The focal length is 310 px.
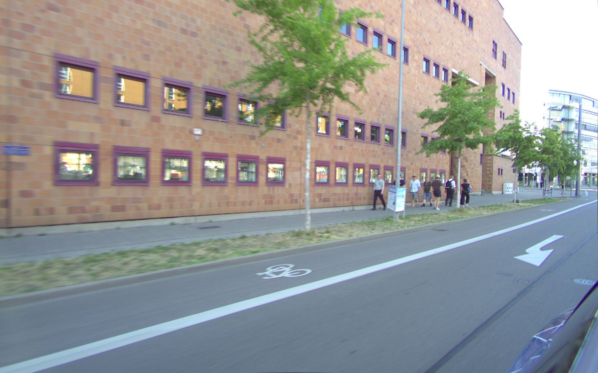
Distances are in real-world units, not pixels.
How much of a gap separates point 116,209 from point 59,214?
1.19 meters

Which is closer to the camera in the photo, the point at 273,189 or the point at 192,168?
the point at 192,168

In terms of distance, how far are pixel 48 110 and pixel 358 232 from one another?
827 centimetres

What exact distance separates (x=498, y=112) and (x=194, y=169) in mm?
37766

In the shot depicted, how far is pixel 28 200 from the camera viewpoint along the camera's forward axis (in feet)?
23.0

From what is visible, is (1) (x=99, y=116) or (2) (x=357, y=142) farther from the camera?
(2) (x=357, y=142)

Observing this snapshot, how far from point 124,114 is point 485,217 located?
48.2 feet

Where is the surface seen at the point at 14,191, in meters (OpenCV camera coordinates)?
(-6.22, 0.18, 6.84)

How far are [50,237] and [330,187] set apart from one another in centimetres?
947

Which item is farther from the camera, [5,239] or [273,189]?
[273,189]

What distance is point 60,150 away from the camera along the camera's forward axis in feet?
24.0

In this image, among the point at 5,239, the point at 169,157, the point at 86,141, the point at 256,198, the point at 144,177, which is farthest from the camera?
the point at 256,198

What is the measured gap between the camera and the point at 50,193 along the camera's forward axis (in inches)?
286

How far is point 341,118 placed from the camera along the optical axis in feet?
44.9

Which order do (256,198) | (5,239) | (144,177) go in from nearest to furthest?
(5,239) < (144,177) < (256,198)

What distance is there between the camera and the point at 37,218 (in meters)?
7.12

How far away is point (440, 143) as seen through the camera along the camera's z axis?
1389 centimetres

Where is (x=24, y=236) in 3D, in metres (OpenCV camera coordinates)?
(-6.08, 1.16, 6.95)

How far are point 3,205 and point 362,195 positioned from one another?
12.3 m

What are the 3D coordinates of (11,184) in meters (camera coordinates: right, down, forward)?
(-6.25, 0.03, 6.80)

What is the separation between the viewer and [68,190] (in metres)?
7.47

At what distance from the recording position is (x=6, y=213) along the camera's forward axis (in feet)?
22.3

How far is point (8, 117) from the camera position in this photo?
265 inches
